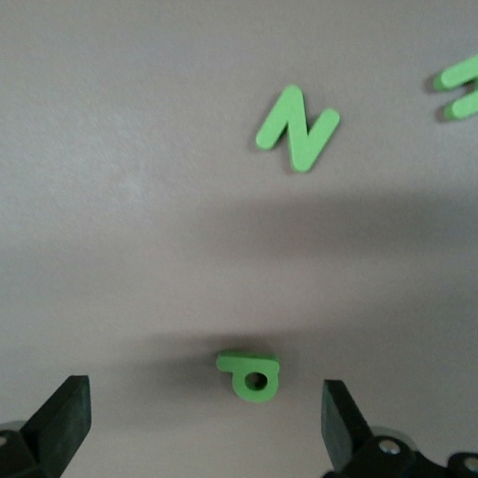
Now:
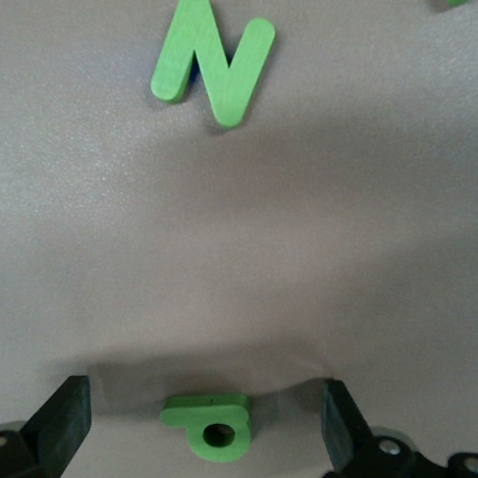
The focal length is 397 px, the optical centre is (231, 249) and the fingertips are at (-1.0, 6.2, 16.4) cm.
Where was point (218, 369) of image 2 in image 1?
[261, 336]
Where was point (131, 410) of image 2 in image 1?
[194, 357]
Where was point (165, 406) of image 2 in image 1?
[221, 355]
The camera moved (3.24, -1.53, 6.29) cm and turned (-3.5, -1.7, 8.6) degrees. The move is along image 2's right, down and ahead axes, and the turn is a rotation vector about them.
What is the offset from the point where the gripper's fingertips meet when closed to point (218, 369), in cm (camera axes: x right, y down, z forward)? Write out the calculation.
In image 1: (261, 336)
Lens distortion: small
Corrected for the turn = (261, 336) rotated by (3.5, 1.7, -8.6) degrees = (283, 305)
Shift in x = 283 − 218 = 65 px
Pixels from centre = 283 − 231 = 52 px
Depth = (focal length × move right − pixels from centre × move ahead) ÷ shift = (397 × 3.24 − 52 × 6.29) ÷ 65 = (1286.28 − 327.08) ÷ 65 = 959.2 ÷ 65 = 14.8 cm
Right of the camera = (x − centre x) × depth ÷ focal length = (218 − 231) × 14.8 ÷ 397 = -0.5 cm
Down from the camera = (y − centre y) × depth ÷ focal length = (369 − 249) × 14.8 ÷ 397 = 4.5 cm
From the fingertips = (right, down, depth) − fingertips = (-0.5, 4.5, 14.8) − (-1.0, 6.2, 16.4) = (0.5, -1.7, -1.6) cm
Between the fingers? no
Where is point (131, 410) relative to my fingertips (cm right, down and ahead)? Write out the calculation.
In image 1: (194, 357)
Lens distortion: small
Corrected for the turn = (194, 357) rotated by (3.5, 1.7, -8.6) degrees = (221, 335)
Shift in x = 221 − 131 = 90 px
Pixels from centre = 221 − 231 = -10 px
Depth = (focal length × move right − pixels from centre × move ahead) ÷ shift = (397 × 3.24 − (-10) × 6.29) ÷ 90 = (1286.28 − (-62.9)) ÷ 90 = 1349.18 ÷ 90 = 15.0 cm
Right of the camera = (x − centre x) × depth ÷ focal length = (131 − 231) × 15.0 ÷ 397 = -3.8 cm
Down from the camera = (y − centre y) × depth ÷ focal length = (410 − 249) × 15.0 ÷ 397 = 6.1 cm
From the fingertips = (right, down, depth) − fingertips = (-3.8, 6.1, 15.0) − (-1.0, 6.2, 16.4) = (-2.8, -0.1, -1.4) cm
Between the fingers? maybe
